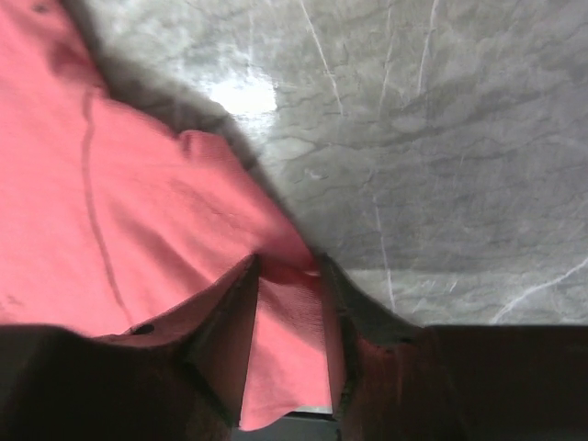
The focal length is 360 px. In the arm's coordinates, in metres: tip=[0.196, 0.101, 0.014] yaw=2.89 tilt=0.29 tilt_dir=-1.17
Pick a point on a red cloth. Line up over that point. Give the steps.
Red cloth: at (125, 215)
Spot straight below the gripper: (288, 261)
Error right in the picture ≈ -0.069 m
Error up in the picture ≈ 0.016 m
Picture right, in the arm's axes = (cos(yaw), sin(yaw)) = (cos(2.89), sin(2.89)) = (-0.969, 0.249)
Picture up, in the arm's axes = (-sin(yaw), cos(yaw)) = (-0.249, -0.969)
Move = error right × picture right + error up × picture up = -0.069 × (-0.969, 0.249) + 0.016 × (-0.249, -0.969) = (0.063, -0.033) m
New position = tip + move = (0.196, 0.101) + (0.063, -0.033) = (0.259, 0.068) m
Length of the move = √(0.063² + (-0.033)²) = 0.071 m
Already lined up (within 0.02 m)? 0.071 ≥ 0.02, so no
